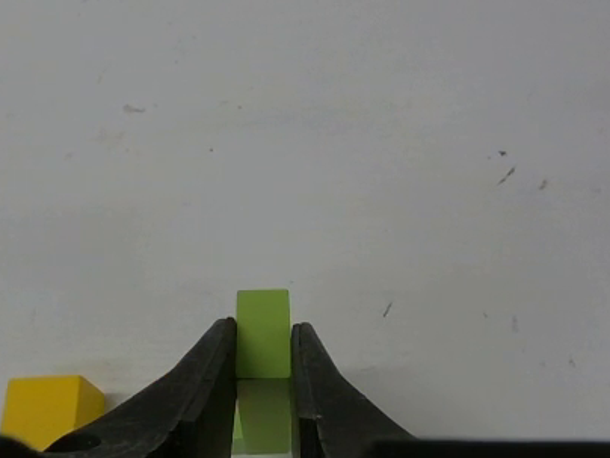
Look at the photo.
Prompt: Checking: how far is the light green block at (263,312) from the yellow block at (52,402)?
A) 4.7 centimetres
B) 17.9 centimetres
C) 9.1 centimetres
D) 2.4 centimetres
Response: C

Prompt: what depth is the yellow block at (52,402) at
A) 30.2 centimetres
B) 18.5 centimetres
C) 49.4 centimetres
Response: B

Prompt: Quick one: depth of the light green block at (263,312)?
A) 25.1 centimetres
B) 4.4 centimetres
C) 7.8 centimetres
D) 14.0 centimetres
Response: D

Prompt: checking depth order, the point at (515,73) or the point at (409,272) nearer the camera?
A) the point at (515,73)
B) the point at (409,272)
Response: B

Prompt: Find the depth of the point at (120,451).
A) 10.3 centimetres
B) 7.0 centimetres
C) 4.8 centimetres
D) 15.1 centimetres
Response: B

